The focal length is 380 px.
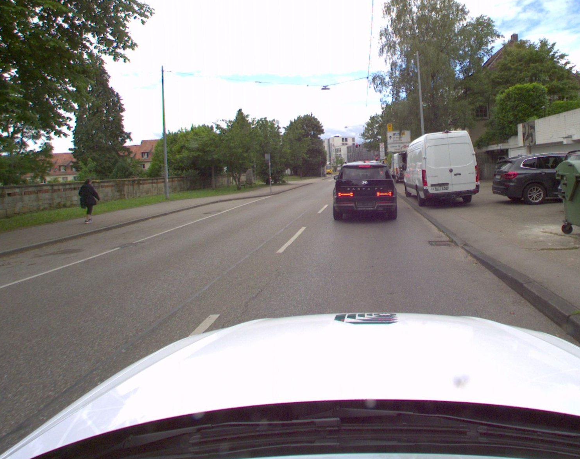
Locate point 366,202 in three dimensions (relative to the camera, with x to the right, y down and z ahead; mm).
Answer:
(2144, -707, 10257)

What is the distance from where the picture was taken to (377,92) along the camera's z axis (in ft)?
92.6

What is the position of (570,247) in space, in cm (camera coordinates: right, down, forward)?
(471, 34, 576)

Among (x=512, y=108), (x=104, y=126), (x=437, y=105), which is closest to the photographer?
(x=512, y=108)

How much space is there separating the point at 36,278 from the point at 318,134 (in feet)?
205

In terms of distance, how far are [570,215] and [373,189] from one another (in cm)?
486

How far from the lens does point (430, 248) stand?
6978mm

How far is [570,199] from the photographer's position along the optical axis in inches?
245

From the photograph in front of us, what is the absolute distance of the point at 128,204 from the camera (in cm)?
2293

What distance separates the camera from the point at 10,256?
10296 millimetres

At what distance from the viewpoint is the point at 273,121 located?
1610 inches

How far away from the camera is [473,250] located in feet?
21.1

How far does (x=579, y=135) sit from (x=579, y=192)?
36.1 feet

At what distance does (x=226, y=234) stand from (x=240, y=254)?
315 cm

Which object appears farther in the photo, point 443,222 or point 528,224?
point 443,222

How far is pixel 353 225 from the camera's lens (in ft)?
33.4

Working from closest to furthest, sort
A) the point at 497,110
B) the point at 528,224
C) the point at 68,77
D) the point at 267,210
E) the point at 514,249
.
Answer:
the point at 514,249 < the point at 528,224 < the point at 68,77 < the point at 267,210 < the point at 497,110

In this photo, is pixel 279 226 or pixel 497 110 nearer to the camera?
pixel 279 226

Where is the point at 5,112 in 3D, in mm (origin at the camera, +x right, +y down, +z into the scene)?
(-10367, -4433, 15850)

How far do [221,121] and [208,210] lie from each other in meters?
14.2

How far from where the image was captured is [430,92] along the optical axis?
23.8m

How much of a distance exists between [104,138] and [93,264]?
5573 cm

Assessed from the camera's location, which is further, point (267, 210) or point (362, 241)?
point (267, 210)
